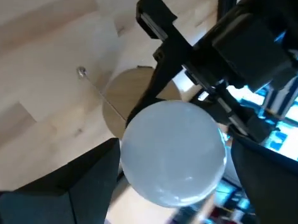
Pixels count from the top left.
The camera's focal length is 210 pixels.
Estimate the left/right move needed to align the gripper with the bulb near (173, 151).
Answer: 3mm to the left
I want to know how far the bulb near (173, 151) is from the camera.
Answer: 102mm
